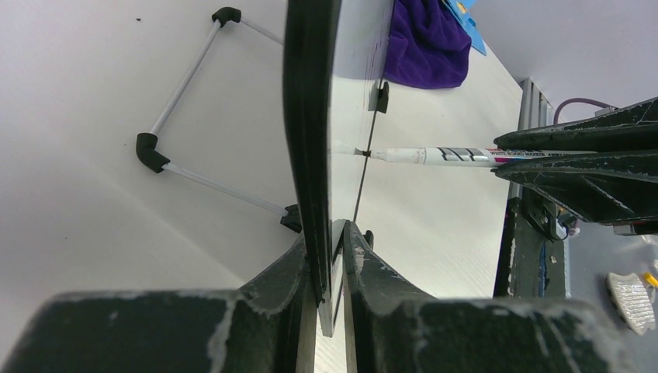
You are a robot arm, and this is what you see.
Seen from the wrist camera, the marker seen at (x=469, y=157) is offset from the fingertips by 7.4 centimeters right.
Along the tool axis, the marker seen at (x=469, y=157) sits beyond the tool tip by 4.3 centimeters.
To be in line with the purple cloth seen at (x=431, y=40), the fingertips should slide 12.8 centimeters right.
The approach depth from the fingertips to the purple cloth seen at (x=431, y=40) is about 33.6 centimeters.
